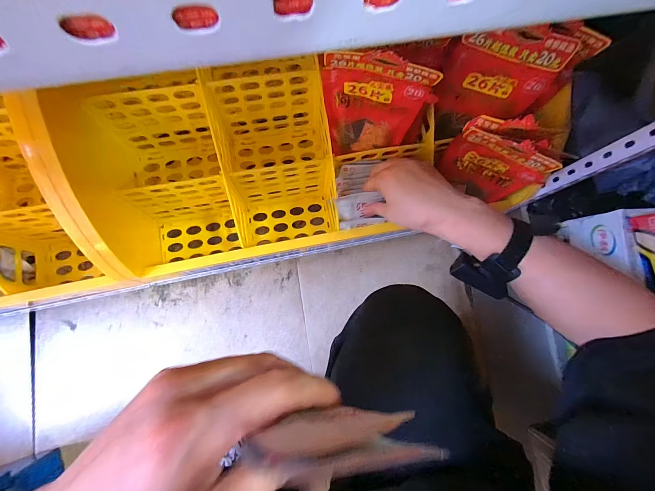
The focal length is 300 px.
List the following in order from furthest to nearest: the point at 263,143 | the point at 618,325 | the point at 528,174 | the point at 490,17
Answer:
1. the point at 263,143
2. the point at 528,174
3. the point at 618,325
4. the point at 490,17

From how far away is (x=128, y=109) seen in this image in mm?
390

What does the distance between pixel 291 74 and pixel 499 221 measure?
1.057 feet

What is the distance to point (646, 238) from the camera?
0.384m

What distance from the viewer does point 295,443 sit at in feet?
0.463

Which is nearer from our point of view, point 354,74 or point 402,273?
point 354,74

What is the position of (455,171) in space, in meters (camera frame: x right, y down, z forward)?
(0.202, -0.117, 0.465)

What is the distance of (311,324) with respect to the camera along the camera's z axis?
713 millimetres

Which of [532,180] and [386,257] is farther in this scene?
[386,257]

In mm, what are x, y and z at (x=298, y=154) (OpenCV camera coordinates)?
(-49, -157, 507)

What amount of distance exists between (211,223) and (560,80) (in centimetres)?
54.1

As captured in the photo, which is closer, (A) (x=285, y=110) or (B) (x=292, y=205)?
(A) (x=285, y=110)

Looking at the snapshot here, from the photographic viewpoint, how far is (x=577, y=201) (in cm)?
45.2

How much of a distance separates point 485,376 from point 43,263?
93.0cm

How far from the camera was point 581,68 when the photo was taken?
1.283 feet

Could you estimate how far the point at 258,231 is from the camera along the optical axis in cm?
53.7

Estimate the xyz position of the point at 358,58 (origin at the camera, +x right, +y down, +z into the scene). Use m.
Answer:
(0.031, -0.189, 0.297)

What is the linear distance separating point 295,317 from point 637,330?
1.881 feet

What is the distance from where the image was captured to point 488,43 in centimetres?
33.3

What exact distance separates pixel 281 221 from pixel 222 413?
43.2 centimetres

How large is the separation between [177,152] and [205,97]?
142 millimetres

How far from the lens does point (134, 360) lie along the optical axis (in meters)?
0.657

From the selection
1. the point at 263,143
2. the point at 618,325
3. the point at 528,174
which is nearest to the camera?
the point at 618,325
